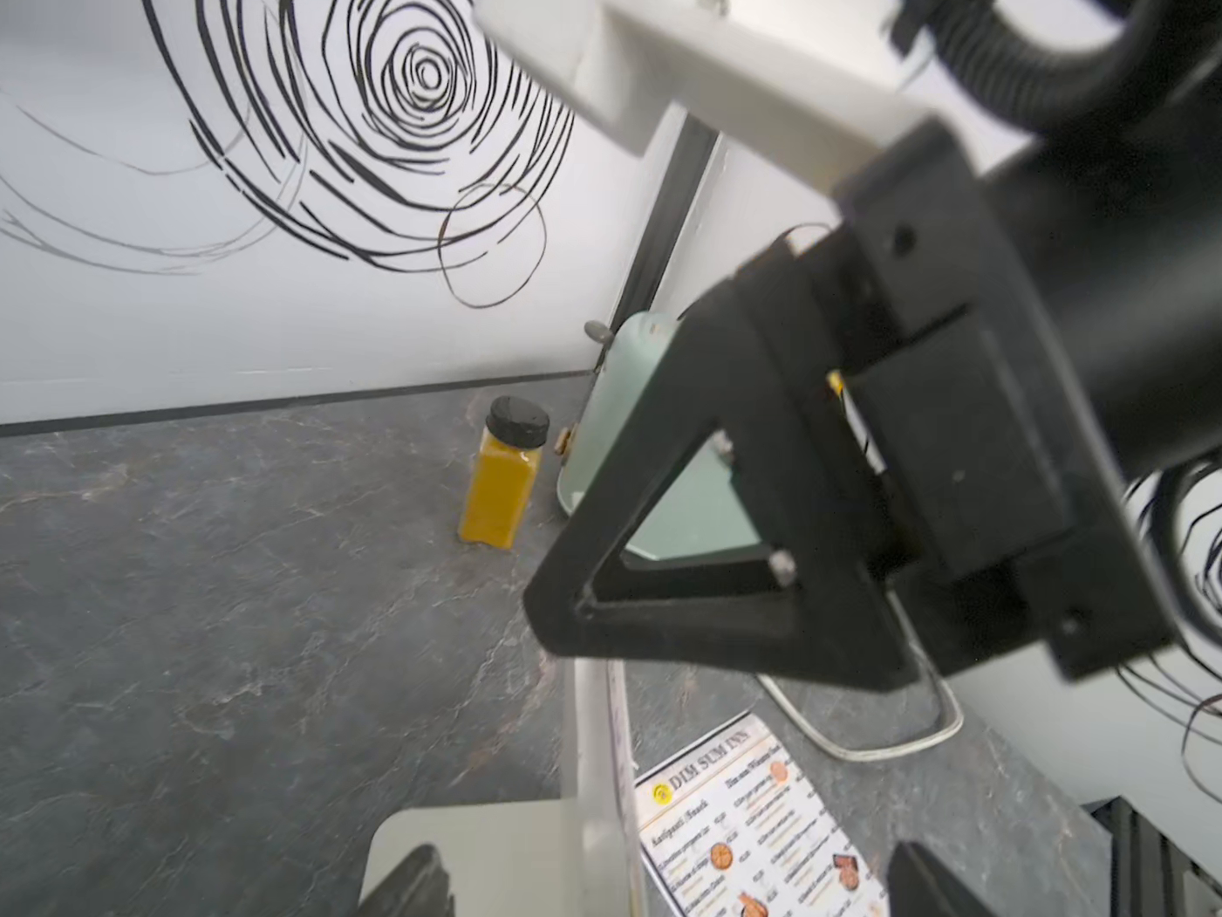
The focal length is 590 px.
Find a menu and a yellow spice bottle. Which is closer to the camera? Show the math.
Menu: pixel (773, 892), depth ≈ 35.6 cm
Yellow spice bottle: pixel (517, 422), depth ≈ 40.2 cm
Depths: 35.6 < 40.2
Closer to the camera: menu
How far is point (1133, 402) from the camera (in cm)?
8.4
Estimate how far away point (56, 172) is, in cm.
34.1
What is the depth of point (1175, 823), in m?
0.55
